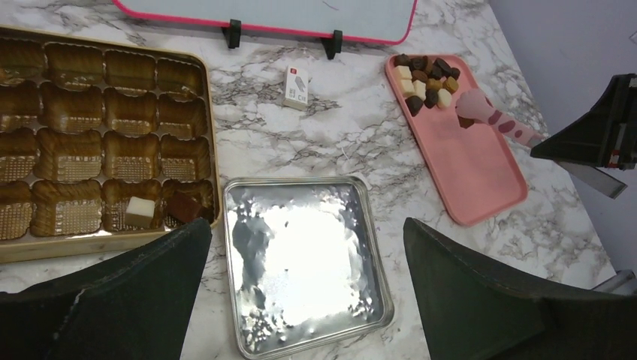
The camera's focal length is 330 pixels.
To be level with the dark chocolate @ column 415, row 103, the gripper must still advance 14 inches.
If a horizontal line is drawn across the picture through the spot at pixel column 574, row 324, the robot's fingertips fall above it.
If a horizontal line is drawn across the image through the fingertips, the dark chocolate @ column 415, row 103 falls above it.
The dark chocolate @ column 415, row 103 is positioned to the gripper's right.
